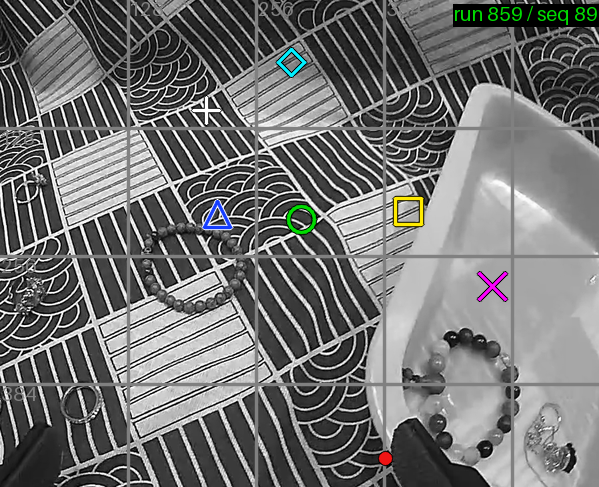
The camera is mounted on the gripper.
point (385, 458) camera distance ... 7.1 inches.
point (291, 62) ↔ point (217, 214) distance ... 5.5 inches.
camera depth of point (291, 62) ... 11.7 inches.
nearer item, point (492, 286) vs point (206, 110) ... Point (492, 286).
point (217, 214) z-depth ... 10.0 inches.
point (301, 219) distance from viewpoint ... 10.2 inches.
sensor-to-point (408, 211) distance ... 10.8 inches.
